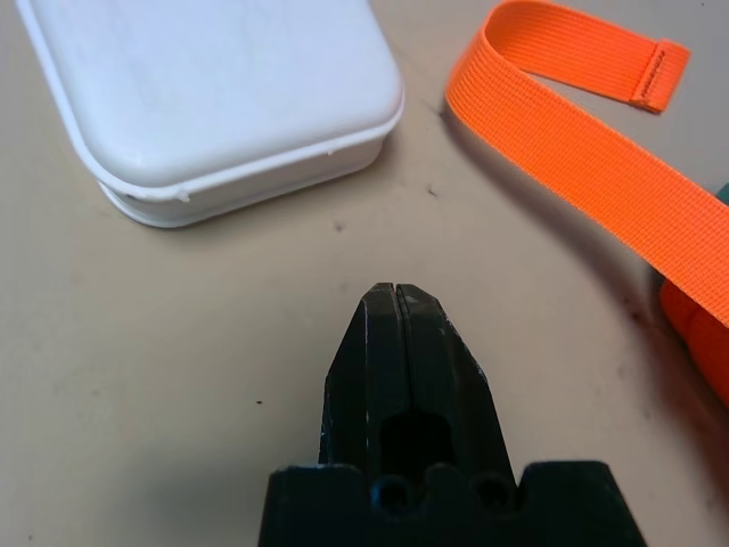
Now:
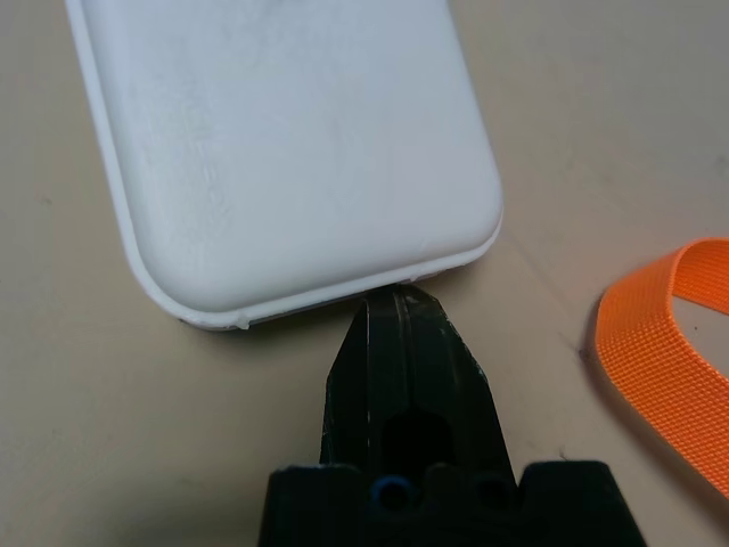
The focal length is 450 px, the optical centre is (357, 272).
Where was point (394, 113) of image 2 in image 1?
out of view
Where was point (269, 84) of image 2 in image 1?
out of view
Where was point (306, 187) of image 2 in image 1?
out of view
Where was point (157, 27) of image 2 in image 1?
out of view
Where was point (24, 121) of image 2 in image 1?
out of view
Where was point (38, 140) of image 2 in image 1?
out of view
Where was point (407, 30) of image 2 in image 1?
out of view
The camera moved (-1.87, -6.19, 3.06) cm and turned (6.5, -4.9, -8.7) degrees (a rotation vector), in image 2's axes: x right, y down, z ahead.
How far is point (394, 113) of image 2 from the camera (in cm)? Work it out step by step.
Match in image 1: out of view, so can't triangulate
Depth ≈ 11.1 cm
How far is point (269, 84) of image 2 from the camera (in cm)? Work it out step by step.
Match in image 1: out of view, so can't triangulate
Depth ≈ 10.5 cm
